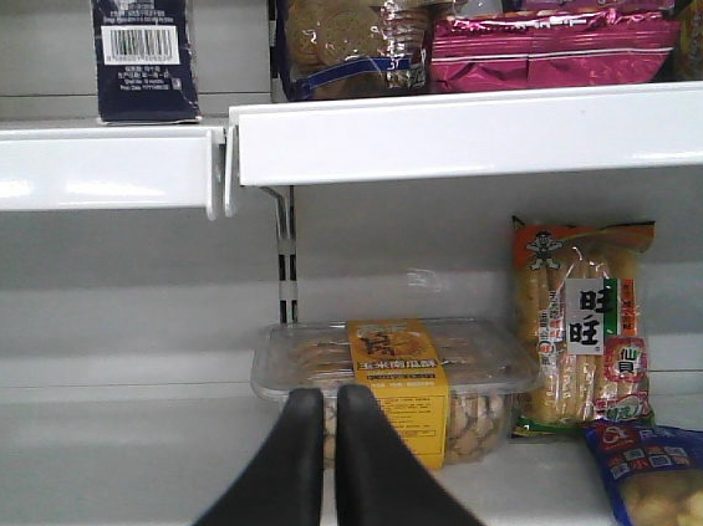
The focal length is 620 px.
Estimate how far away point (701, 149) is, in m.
0.23
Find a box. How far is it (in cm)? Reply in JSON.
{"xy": [485, 367], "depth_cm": 50.9}
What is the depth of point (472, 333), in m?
0.58
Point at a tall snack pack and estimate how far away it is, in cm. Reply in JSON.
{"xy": [577, 285], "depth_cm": 56.2}
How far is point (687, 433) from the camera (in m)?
0.51
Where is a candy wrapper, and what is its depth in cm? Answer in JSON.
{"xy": [521, 50], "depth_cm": 31.9}
